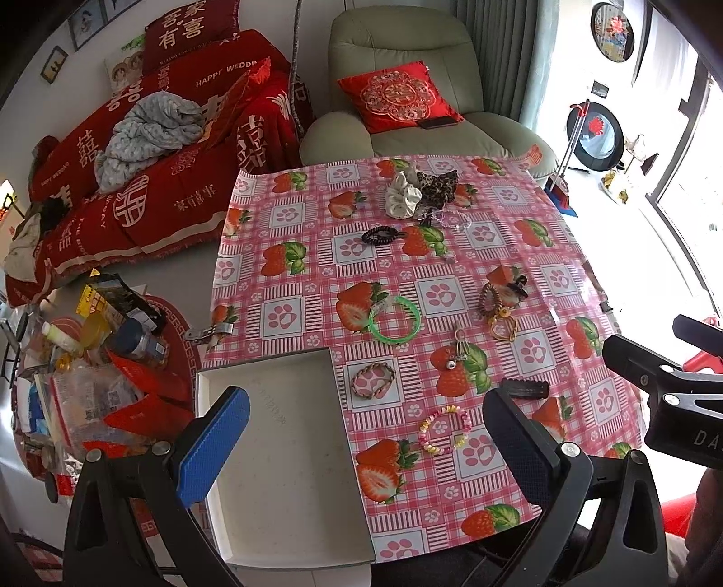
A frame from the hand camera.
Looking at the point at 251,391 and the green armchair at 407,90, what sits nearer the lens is the point at 251,391.
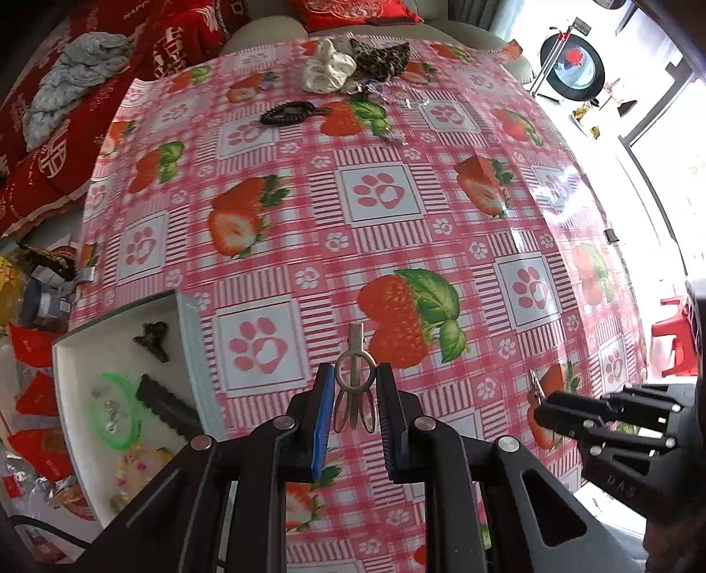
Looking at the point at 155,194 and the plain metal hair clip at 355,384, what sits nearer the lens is the plain metal hair clip at 355,384.
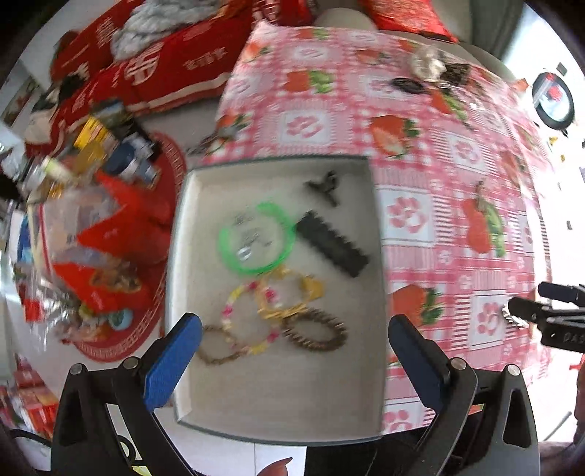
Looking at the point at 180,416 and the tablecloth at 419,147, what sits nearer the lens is the point at 180,416.
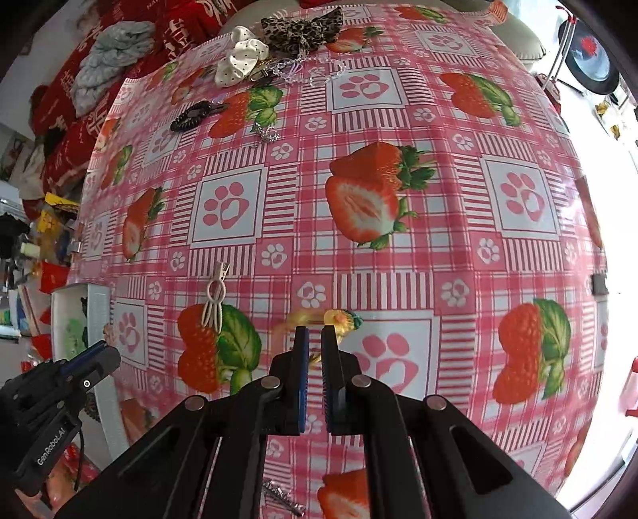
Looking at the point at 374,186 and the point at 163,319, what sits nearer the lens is the point at 374,186.
